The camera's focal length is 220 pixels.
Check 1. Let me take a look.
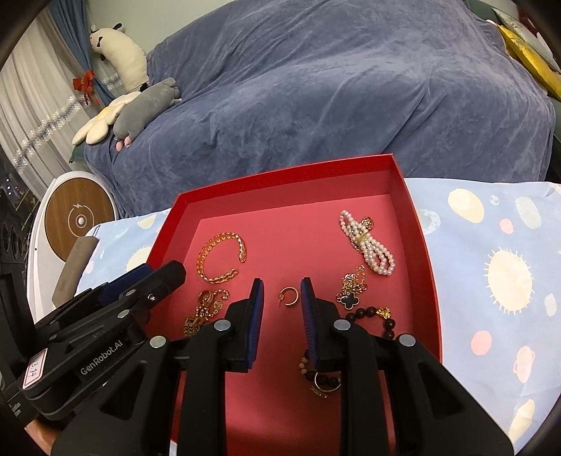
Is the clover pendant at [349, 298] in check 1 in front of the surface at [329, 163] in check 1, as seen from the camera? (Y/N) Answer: Y
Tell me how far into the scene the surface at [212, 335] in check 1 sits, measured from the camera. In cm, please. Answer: Seen from the camera, the surface at [212, 335] in check 1 lies at a depth of 7.0cm.
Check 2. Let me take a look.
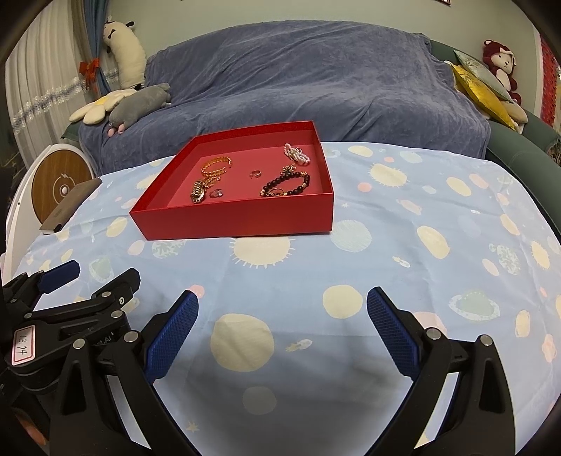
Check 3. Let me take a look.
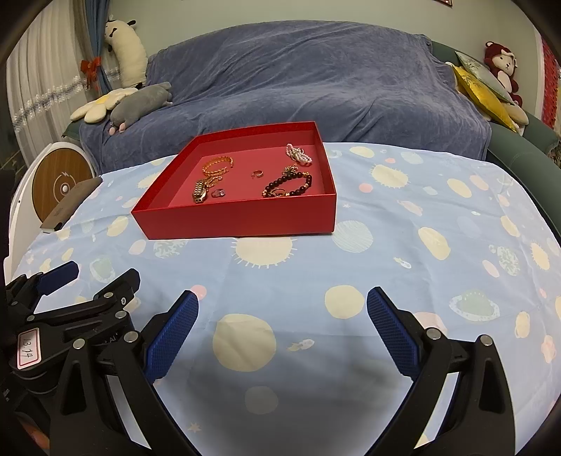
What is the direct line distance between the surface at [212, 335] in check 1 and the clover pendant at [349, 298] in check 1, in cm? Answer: A string stretched from the surface at [212, 335] in check 1 to the clover pendant at [349, 298] in check 1 would measure 11.3cm.
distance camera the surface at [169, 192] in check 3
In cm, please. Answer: The surface at [169, 192] in check 3 lies at roughly 30.1cm from the camera.
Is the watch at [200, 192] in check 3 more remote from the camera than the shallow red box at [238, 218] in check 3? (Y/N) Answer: Y
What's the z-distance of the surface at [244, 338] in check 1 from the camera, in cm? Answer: The scene depth at the surface at [244, 338] in check 1 is 7.3cm.
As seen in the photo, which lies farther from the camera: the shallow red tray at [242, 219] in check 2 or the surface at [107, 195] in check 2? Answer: For the shallow red tray at [242, 219] in check 2 versus the surface at [107, 195] in check 2, the deeper object is the surface at [107, 195] in check 2.
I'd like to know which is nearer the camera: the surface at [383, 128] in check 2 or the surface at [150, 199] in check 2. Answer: Of the surface at [150, 199] in check 2 and the surface at [383, 128] in check 2, the one nearer the lens is the surface at [150, 199] in check 2.
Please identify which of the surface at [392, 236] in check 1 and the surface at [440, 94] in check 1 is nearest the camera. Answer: In the comparison between the surface at [392, 236] in check 1 and the surface at [440, 94] in check 1, the closer to the camera is the surface at [392, 236] in check 1.
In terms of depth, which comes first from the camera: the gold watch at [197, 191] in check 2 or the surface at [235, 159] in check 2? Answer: Looking at the gold watch at [197, 191] in check 2 and the surface at [235, 159] in check 2, what sits nearer the lens is the gold watch at [197, 191] in check 2.
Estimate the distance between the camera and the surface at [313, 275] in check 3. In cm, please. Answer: Seen from the camera, the surface at [313, 275] in check 3 lies at a depth of 19.5cm.
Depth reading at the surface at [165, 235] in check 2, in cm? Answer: The depth of the surface at [165, 235] in check 2 is 24.0cm.
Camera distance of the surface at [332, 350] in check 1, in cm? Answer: The distance from the camera to the surface at [332, 350] in check 1 is 6.8cm.
